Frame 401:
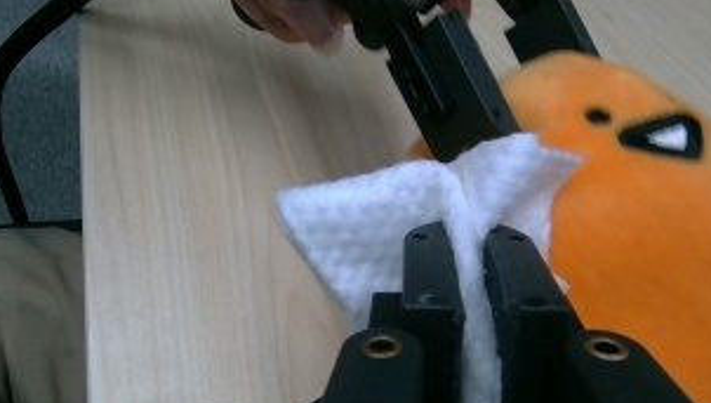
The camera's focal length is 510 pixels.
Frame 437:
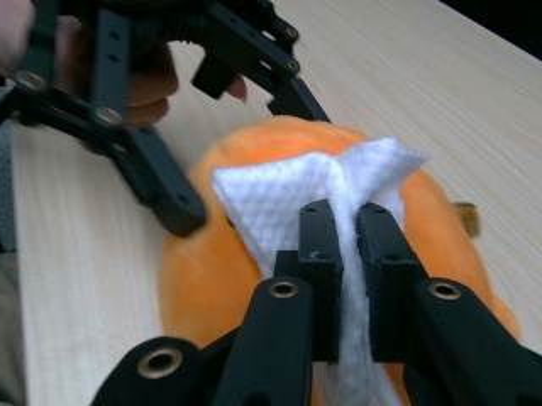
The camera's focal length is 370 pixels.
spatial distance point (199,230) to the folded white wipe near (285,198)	30 mm.
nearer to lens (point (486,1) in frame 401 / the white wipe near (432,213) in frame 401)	The white wipe near (432,213) in frame 401.
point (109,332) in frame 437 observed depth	192 mm.
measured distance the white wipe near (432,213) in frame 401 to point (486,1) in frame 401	301 mm.
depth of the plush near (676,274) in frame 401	91 mm.
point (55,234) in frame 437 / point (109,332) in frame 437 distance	76 mm.
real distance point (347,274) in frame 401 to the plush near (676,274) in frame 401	65 mm.
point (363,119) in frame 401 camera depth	262 mm.
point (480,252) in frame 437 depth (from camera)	238 mm.
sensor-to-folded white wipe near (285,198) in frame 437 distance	107 mm.
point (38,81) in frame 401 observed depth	1299 mm.
